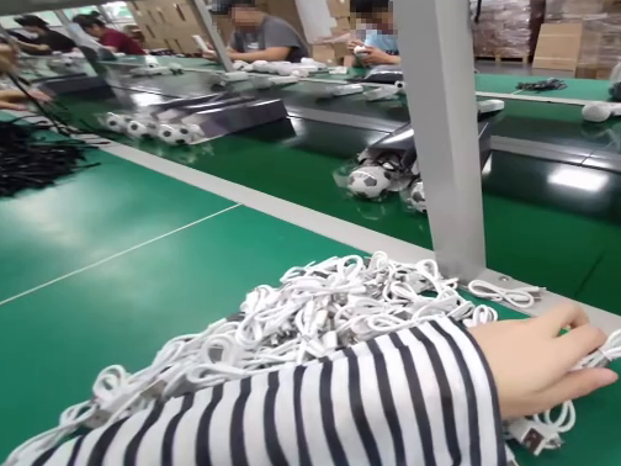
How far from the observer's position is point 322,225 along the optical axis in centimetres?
57.0

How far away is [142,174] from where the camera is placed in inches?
37.35

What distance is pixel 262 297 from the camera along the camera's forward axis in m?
0.382

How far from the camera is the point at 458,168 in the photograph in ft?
0.935

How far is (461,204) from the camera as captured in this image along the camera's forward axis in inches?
12.40

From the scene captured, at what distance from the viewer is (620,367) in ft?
0.890

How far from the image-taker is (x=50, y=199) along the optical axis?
99.0 cm

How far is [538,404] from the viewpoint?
225mm

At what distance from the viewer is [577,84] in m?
0.970
